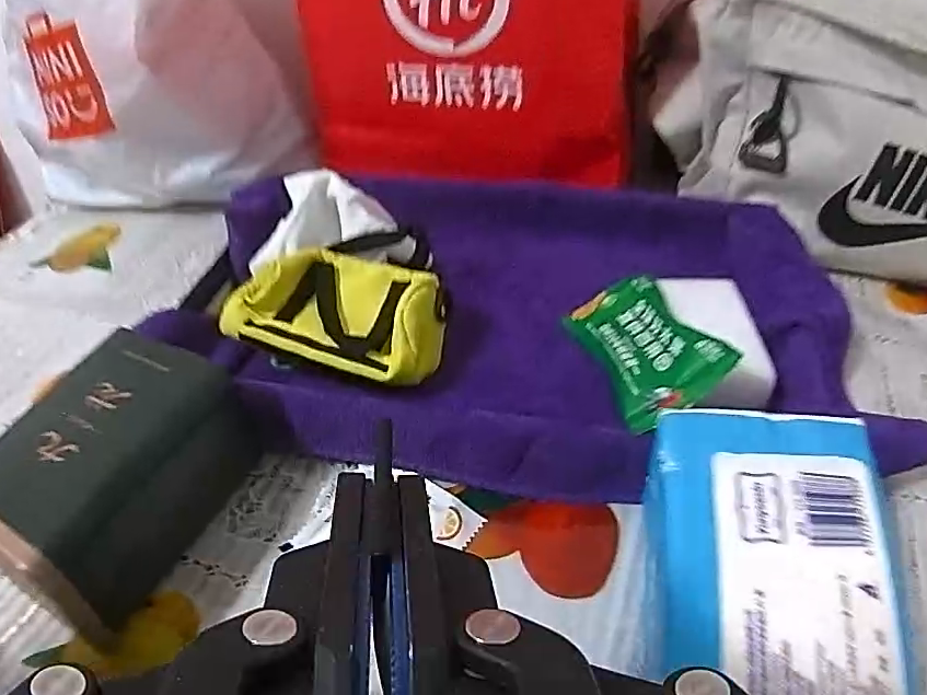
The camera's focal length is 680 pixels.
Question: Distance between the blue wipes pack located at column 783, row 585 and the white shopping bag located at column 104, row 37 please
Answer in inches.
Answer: 18.9 inches

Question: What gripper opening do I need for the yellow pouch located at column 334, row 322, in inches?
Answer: 4.3 inches

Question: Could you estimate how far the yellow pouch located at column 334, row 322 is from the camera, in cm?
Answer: 34.4 centimetres

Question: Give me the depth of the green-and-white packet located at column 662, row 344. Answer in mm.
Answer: 294 millimetres

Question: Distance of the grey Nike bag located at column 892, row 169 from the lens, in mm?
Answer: 322 millimetres

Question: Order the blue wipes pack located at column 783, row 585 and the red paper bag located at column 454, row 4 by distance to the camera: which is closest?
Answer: The blue wipes pack

